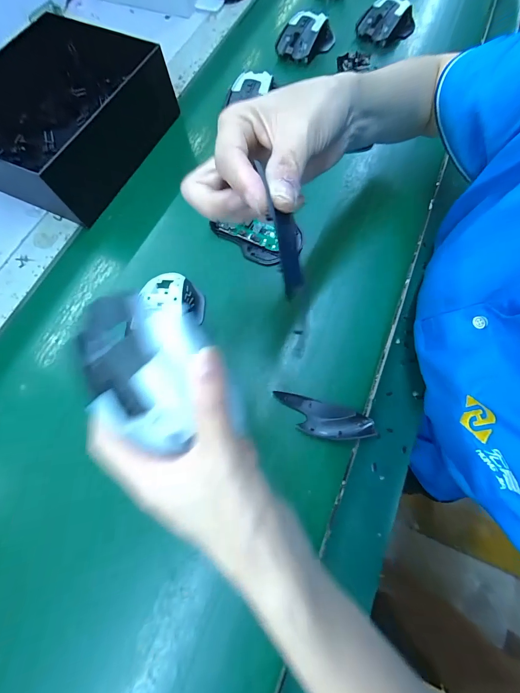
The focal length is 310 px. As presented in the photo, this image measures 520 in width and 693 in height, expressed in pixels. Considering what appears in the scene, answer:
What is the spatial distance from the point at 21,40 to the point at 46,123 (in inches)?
3.49

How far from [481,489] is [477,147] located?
0.287 metres

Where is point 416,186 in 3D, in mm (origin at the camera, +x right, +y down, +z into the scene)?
(219, -224, 396)

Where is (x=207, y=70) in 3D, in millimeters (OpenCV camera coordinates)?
(-83, -448, 462)

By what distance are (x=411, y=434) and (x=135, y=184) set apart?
46.1 centimetres

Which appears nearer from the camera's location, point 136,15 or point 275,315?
point 275,315

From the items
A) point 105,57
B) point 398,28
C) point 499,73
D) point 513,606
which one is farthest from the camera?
point 513,606

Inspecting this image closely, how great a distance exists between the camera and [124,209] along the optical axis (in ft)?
1.353

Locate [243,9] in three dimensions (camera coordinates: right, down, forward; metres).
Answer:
(-0.026, -0.595, 0.490)

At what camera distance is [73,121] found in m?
0.436

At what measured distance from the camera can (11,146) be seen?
40.3 centimetres

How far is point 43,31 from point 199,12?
0.852ft

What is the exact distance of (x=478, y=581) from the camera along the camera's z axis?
3.057 ft

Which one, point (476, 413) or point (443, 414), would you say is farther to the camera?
point (443, 414)

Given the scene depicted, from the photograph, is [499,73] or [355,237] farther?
[355,237]

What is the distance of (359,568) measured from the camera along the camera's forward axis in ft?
0.926

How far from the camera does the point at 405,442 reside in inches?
12.14

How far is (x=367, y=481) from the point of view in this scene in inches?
11.99

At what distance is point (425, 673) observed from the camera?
38.5cm

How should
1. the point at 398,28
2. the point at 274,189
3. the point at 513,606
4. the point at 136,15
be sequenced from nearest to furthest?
the point at 274,189 → the point at 398,28 → the point at 136,15 → the point at 513,606

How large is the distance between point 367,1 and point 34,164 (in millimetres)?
636

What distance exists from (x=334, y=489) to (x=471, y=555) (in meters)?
1.003

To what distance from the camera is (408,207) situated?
40.7cm
